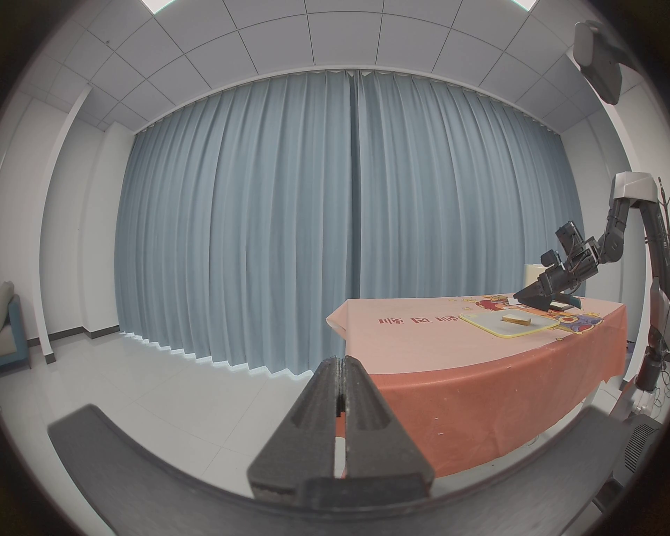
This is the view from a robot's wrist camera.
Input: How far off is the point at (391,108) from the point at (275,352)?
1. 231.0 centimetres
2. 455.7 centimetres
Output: 1
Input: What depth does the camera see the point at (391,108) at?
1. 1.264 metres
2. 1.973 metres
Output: 1
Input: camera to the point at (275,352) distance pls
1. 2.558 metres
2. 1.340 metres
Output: 2
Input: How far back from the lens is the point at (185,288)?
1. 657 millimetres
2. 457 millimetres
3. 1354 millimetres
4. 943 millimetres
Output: 3
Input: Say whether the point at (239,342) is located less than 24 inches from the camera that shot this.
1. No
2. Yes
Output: 1
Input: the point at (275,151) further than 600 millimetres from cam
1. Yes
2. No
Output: 1
